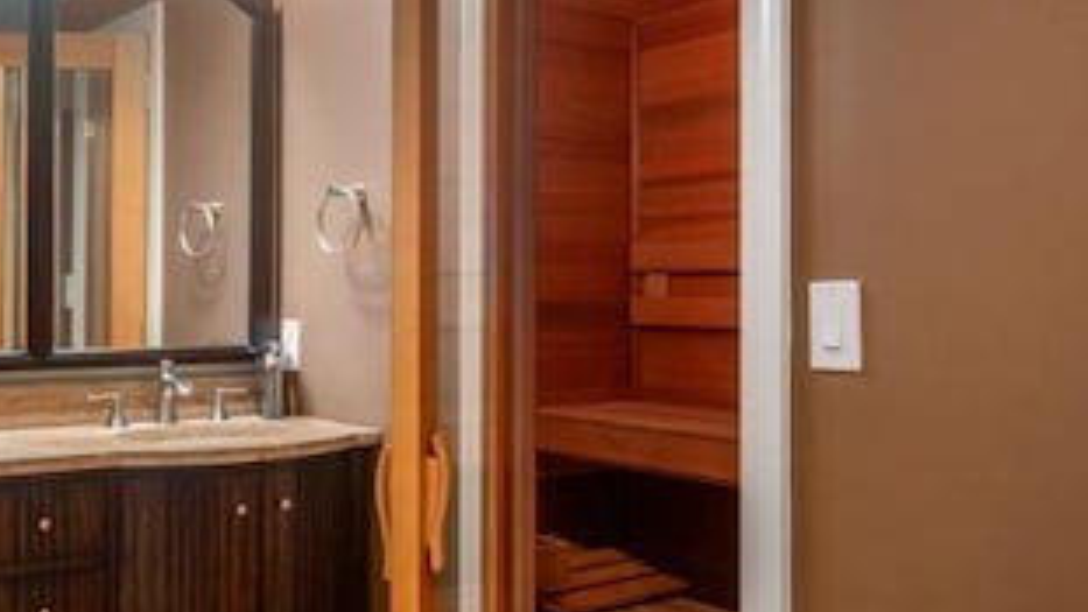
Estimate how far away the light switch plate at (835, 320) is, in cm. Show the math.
Edge pixels: (834, 279), (836, 374)
Physical size: about 13.7 cm
Size in the image = sqrt((836 - 834)^2 + (374 - 279)^2) = 95 px
Focal length: about 1200 px
Distance from the camera = focal length * physical size / size in the image = 1200 * 13.7 / 95 = 173.1 cm
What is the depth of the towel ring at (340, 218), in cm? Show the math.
Edge pixels: (342, 182), (342, 254)
Physical size: about 16.9 cm
Size in the image = 254 - 182 = 72 px
Distance from the camera = focal length * physical size / size in the image = 1200 * 16.9 / 72 = 281.7 cm
